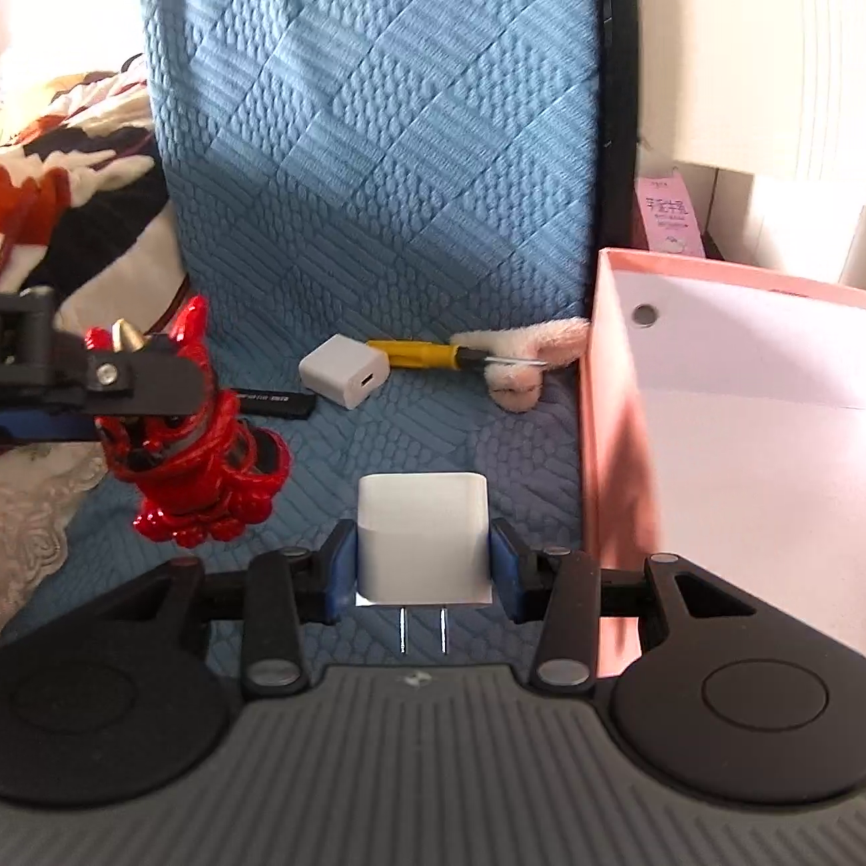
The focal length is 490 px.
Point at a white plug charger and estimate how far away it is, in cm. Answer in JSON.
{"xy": [343, 371], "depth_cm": 37.3}
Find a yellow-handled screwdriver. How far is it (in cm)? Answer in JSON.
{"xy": [406, 353], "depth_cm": 38.9}
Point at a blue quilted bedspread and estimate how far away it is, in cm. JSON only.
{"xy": [372, 166], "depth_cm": 32.9}
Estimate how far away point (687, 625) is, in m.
0.06
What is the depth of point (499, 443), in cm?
33.9
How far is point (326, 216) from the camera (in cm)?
36.2
